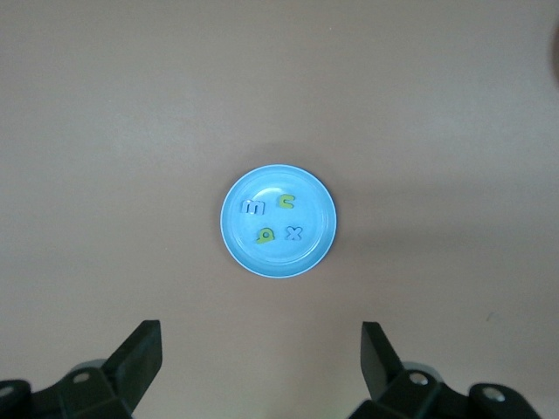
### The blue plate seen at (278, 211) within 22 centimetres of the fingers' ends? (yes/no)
No

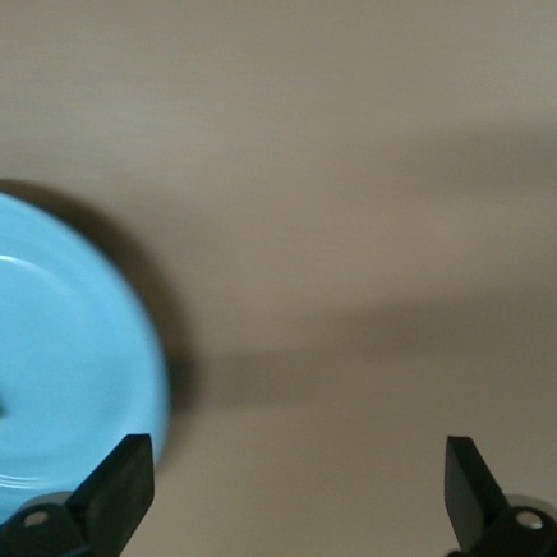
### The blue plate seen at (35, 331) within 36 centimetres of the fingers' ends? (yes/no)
Yes

